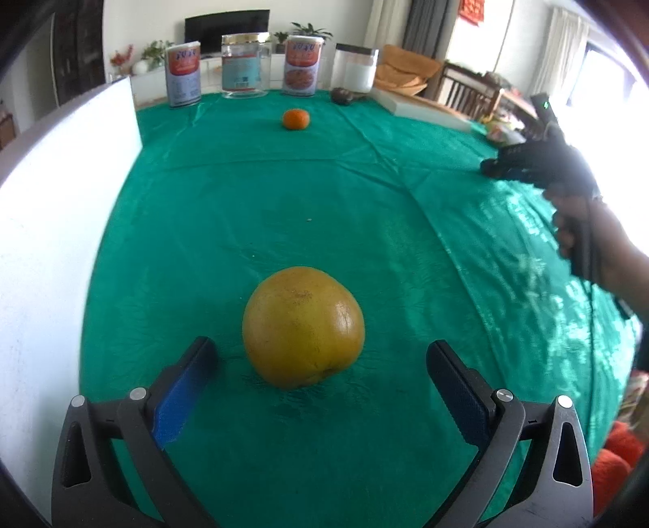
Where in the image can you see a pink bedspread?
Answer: No pink bedspread in view, so I can't say.
Can you estimate how far point (251, 76) is from the big yellow fruit located at (304, 327)? Tell me briefly.
Answer: Best guess: 43.3cm.
